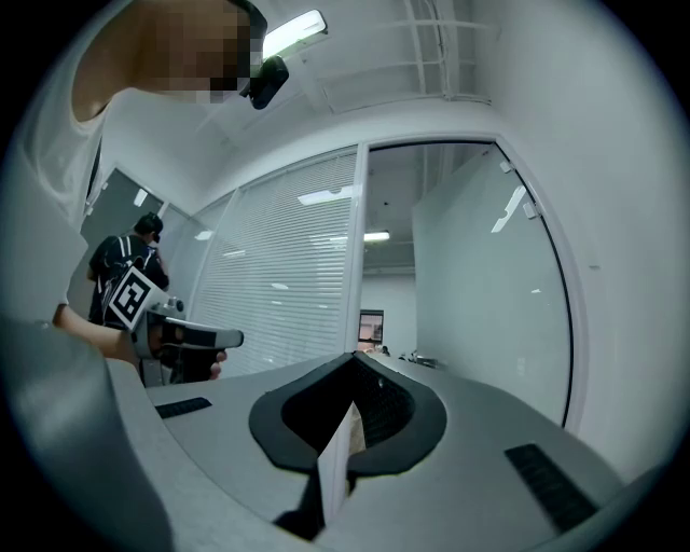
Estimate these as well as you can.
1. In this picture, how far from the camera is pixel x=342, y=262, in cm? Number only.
64.3
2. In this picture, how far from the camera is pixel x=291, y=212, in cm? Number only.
84.6
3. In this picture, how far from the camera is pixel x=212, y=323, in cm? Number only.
76.8
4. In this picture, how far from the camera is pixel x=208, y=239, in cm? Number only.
112.2
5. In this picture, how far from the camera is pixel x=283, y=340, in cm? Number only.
60.8
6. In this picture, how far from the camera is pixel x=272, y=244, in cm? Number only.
80.8
